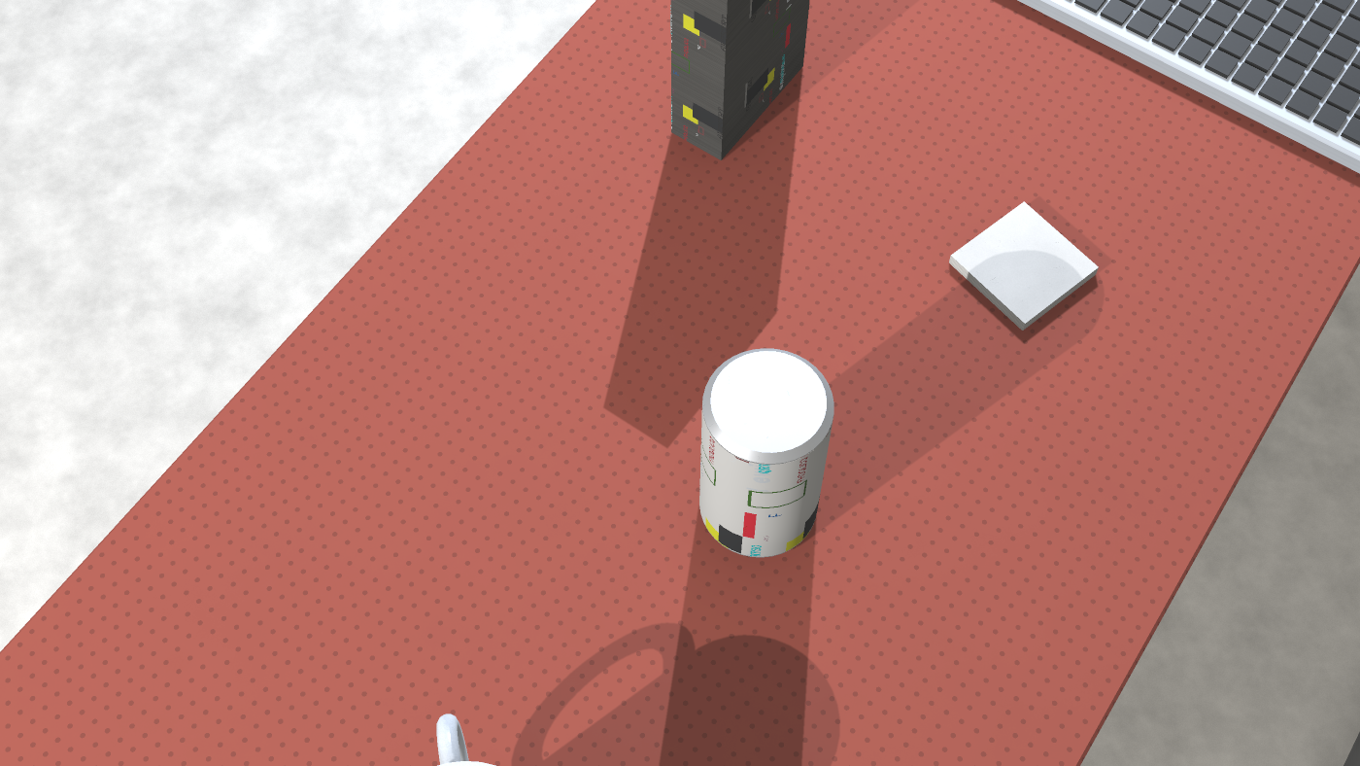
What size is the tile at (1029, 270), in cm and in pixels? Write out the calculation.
Physical size: about 6.4 cm
Opposite edges: (985, 229), (1061, 300)
Size in pixels = sqrt((1061 - 985)^2 + (300 - 229)^2) = 104 px
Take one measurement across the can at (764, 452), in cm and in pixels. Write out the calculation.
Physical size: about 6.3 cm
Opposite edges: (701, 450), (826, 455)
Size in pixels = sqrt((826 - 701)^2 + (455 - 450)^2) = 125 px
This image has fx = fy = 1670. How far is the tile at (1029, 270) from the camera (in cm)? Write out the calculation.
Distance = focal length * physical size / size in pixels = 1670 * 6.4 / 104 = 102.8 cm
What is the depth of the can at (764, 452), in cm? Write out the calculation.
Distance = focal length * physical size / size in pixels = 1670 * 6.3 / 125 = 84.2 cm
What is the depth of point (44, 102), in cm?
191.9
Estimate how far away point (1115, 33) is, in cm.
109.0
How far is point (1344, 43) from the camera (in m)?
1.083
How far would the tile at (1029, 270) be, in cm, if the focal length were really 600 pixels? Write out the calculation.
Distance = focal length * physical size / size in pixels = 600 * 6.4 / 104 = 36.9 cm
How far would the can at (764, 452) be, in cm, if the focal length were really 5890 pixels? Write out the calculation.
Distance = focal length * physical size / size in pixels = 5890 * 6.3 / 125 = 296.9 cm
